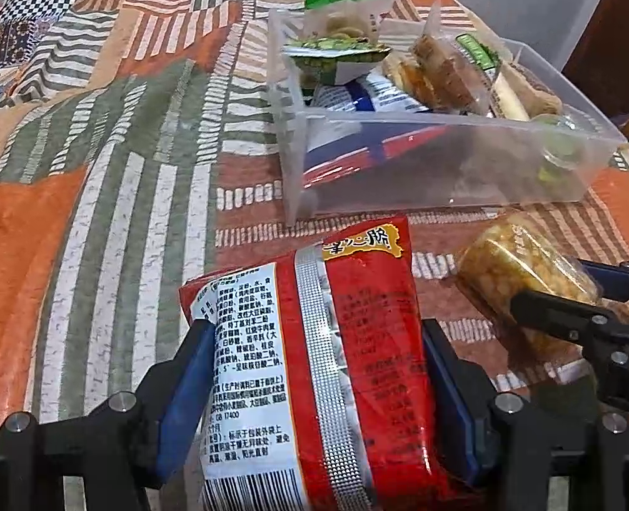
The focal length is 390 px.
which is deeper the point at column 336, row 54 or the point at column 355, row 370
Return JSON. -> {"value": "point at column 336, row 54"}
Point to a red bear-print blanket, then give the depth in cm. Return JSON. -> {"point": null, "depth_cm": null}
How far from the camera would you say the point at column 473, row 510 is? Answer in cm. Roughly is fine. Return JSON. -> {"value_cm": 7}
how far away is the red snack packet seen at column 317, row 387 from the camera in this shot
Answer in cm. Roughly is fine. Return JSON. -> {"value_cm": 10}
